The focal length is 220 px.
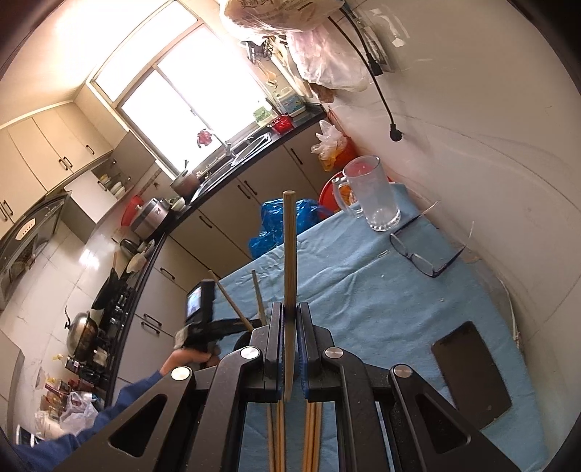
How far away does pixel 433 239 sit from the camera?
36.5cm

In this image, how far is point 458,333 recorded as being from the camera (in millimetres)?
236

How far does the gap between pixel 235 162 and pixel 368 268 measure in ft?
4.66

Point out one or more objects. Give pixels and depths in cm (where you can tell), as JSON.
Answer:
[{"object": "cloth", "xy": [363, 309], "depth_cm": 37.1}, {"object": "black phone", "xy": [472, 370]}, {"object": "clear glass mug", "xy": [370, 196]}]

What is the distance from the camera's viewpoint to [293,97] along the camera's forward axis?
1.39 m

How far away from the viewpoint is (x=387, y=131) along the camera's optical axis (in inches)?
23.08

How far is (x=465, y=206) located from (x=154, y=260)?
1615 mm

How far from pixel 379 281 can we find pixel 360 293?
0.04 metres

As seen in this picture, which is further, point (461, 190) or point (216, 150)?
point (216, 150)

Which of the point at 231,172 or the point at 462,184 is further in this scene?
the point at 231,172

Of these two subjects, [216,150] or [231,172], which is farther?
[216,150]

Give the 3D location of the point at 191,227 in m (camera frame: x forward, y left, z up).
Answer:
(1.557, 0.713, 0.179)

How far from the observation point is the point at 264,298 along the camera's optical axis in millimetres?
538

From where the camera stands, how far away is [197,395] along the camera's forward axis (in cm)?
6.4

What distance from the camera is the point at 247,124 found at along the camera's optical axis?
168.0 centimetres

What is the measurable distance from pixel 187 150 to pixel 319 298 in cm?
191.5

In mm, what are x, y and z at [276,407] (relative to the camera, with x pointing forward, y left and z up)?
(326, 18, -277)

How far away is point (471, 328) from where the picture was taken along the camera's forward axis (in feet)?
0.74
